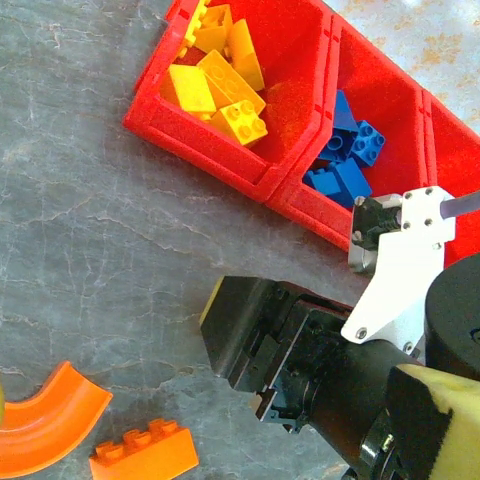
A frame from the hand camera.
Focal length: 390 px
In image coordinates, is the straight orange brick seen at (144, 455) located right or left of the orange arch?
right
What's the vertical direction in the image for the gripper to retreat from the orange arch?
up
